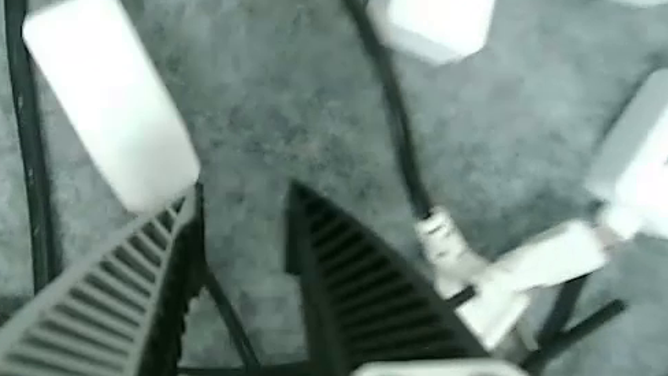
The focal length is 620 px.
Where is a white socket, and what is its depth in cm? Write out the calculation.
Position in the image: (112, 99)
Edge pixels: (71, 124), (159, 76)
Span in the image = √((159 − 71)² + (124 − 76)²) = 100 px
Actual span ≈ 2.3 cm
Depth = focal length × actual span ÷ span in the image = 620 × 2.3 ÷ 100 = 14.3 cm
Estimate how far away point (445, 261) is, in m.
0.170
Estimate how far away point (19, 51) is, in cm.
15.3
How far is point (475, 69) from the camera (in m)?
0.186
